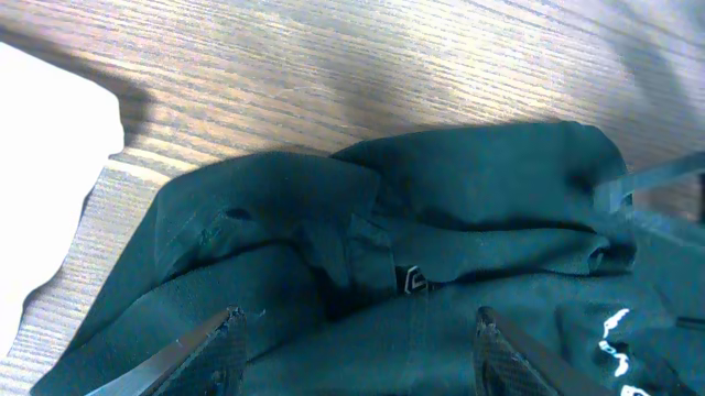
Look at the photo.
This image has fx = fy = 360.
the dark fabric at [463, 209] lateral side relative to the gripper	right
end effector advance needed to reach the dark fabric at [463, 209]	0.128 meters
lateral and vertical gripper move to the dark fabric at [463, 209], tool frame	right 0.068 meters, down 0.033 meters
